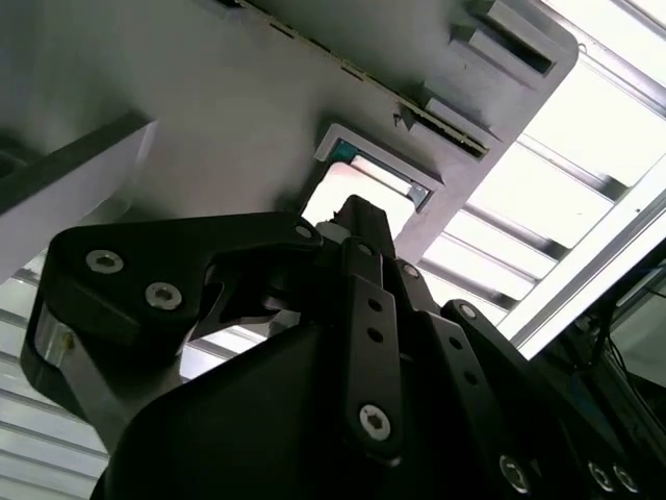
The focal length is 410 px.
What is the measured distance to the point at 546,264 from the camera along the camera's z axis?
0.22 metres

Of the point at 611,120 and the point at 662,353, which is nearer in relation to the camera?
the point at 611,120

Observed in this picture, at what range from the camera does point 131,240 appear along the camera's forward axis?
8.5cm

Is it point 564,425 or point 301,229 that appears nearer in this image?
point 564,425

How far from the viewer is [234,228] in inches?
4.14

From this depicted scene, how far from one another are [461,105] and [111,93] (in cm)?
15.0

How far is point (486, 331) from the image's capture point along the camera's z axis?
4.56 inches

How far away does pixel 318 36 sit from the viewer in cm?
16.2

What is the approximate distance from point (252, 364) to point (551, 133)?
0.569 feet

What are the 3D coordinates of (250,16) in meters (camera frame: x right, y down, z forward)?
(-0.032, -0.090, 0.160)

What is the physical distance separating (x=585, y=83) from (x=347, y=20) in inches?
4.11

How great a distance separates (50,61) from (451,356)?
7.69 inches

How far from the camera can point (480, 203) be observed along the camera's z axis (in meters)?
0.20

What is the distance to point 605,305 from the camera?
1.00 metres

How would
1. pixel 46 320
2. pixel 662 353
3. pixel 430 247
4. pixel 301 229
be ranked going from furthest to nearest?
pixel 662 353, pixel 430 247, pixel 301 229, pixel 46 320

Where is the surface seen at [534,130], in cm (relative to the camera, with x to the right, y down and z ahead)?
(9.1, -5.2, 18.4)

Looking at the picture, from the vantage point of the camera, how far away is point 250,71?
0.559 ft

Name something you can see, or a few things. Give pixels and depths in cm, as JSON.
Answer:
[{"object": "cpu", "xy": [331, 203], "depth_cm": 18.4}]
